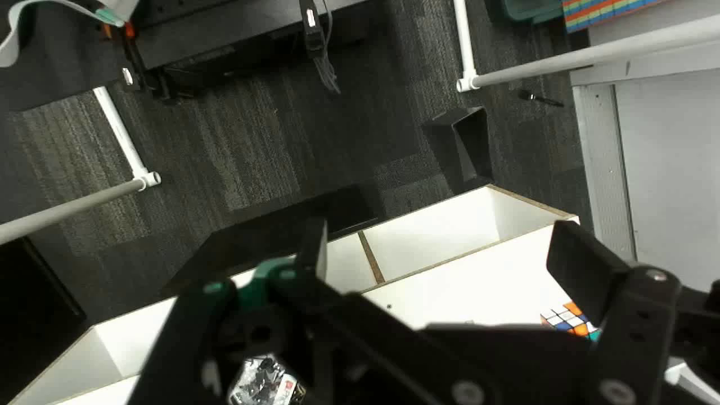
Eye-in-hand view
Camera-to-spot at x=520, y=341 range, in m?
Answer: Roughly 0.09 meters.
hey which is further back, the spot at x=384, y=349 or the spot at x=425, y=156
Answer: That's the spot at x=425, y=156.
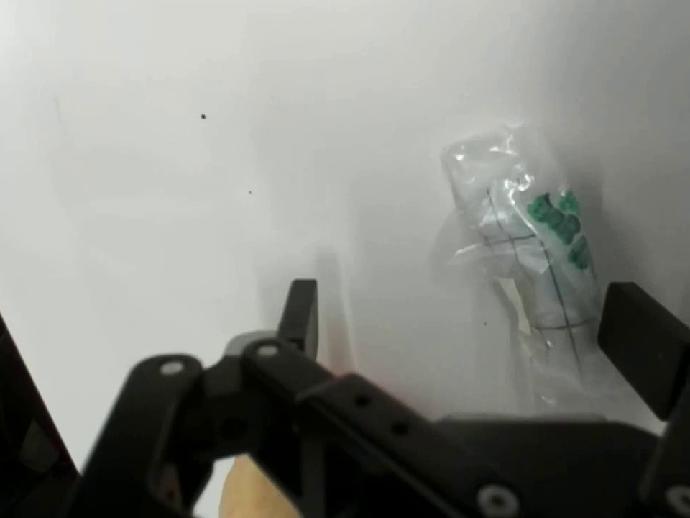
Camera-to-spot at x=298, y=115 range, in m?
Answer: Roughly 0.17 meters.
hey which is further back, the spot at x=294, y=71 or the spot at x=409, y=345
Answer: That's the spot at x=409, y=345.
